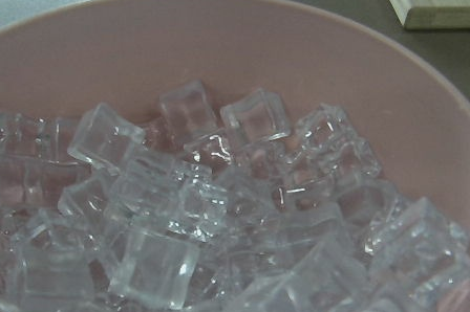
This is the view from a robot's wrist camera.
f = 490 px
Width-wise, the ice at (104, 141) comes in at 2.5 centimetres.
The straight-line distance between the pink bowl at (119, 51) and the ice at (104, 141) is 4.5 centimetres.
